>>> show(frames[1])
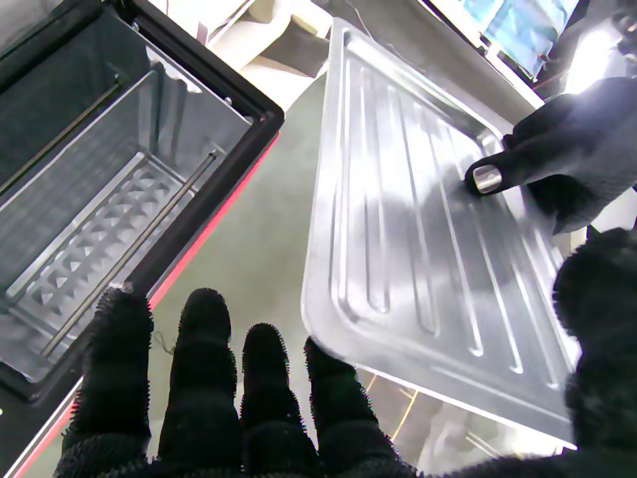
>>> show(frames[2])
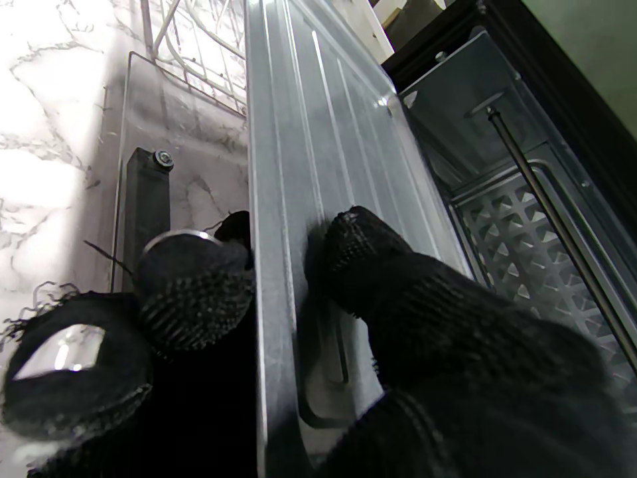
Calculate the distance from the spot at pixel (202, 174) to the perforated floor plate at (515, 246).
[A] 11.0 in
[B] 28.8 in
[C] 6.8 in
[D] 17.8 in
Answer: [A] 11.0 in
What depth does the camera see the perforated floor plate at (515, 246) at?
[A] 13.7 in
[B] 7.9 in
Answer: [A] 13.7 in
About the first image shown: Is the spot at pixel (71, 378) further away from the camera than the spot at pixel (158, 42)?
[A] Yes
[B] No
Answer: [B] No
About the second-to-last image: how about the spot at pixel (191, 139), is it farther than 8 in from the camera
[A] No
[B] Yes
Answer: [B] Yes
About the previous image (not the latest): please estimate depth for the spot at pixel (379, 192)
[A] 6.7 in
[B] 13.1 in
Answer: [A] 6.7 in
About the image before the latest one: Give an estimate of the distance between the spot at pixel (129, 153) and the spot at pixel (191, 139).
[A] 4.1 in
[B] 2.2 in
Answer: [A] 4.1 in
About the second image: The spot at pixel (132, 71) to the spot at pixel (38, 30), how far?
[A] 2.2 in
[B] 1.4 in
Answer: [A] 2.2 in
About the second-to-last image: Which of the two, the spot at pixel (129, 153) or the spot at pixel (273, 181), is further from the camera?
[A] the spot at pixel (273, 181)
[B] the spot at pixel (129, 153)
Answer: [A] the spot at pixel (273, 181)
